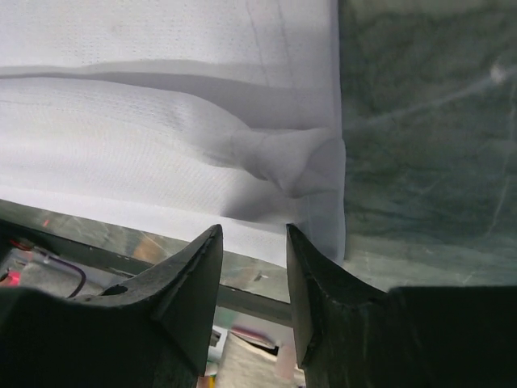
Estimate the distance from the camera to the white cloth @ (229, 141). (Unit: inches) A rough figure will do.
It's 4 inches away.
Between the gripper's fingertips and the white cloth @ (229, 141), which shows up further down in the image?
The gripper's fingertips are further down in the image.
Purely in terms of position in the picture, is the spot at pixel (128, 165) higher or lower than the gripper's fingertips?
The spot at pixel (128, 165) is higher in the picture.
